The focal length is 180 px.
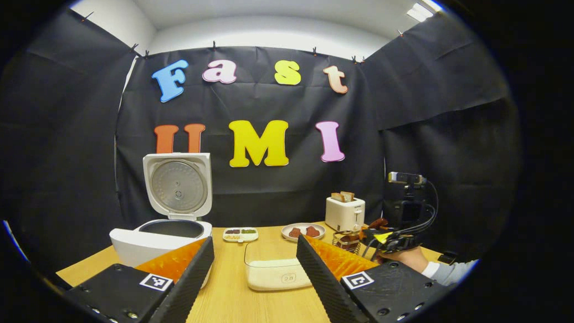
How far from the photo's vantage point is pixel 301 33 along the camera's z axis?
4.129ft

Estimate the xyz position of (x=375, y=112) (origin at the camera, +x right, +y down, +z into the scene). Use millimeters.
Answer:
(658, -392, 1130)

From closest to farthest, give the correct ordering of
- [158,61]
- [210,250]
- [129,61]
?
[210,250] → [129,61] → [158,61]

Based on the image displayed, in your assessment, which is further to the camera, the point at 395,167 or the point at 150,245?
the point at 395,167

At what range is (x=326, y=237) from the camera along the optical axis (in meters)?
0.653

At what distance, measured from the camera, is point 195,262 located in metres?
0.087

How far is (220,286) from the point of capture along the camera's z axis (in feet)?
1.054

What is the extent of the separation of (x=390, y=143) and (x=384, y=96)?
40.2cm

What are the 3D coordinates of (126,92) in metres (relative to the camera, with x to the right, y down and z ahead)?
(-1.004, -0.522, 0.692)

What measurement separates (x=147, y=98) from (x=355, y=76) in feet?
4.855

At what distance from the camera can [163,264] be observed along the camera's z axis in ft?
0.238

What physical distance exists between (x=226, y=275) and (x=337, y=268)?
456 millimetres

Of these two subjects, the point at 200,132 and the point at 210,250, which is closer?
the point at 210,250

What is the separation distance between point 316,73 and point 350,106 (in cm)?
36.2

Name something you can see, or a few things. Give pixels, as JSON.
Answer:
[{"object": "table", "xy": [233, 314]}]

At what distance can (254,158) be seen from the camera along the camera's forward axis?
3.146 ft

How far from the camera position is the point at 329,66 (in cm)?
115.4

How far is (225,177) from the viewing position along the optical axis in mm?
901
